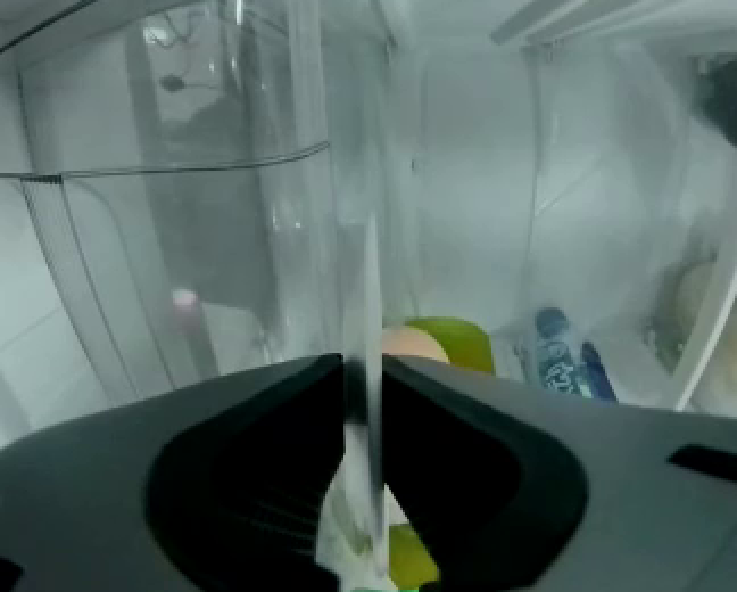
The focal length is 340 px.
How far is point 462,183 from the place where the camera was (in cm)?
37.1

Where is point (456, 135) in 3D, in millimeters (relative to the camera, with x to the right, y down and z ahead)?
(98, -171, 341)

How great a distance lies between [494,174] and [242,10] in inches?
14.08

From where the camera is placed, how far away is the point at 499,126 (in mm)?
329

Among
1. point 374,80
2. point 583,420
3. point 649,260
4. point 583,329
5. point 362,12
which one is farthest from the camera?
point 583,329

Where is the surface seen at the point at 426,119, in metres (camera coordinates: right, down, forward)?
(0.065, -0.187, 0.334)

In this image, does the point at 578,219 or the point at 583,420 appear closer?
the point at 583,420

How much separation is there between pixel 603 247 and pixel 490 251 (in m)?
0.15

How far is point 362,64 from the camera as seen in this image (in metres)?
0.26

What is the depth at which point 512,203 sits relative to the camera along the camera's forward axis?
1.239 feet

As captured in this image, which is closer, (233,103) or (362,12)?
(233,103)

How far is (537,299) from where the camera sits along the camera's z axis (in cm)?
44.5

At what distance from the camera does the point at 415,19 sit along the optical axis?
0.19m

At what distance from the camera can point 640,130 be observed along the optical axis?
0.30 m

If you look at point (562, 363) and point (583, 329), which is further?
point (583, 329)

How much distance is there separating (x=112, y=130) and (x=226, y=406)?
0.08 meters

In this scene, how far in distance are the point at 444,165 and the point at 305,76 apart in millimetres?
313

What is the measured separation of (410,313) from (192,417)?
0.40 metres

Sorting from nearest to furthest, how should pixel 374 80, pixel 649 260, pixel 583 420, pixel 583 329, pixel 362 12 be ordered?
1. pixel 583 420
2. pixel 362 12
3. pixel 374 80
4. pixel 649 260
5. pixel 583 329

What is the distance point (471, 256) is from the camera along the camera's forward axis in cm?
42.2

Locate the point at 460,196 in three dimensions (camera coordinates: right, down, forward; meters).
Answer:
(0.108, -0.111, 0.381)

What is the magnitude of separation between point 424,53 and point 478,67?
6.1cm

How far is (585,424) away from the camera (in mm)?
64
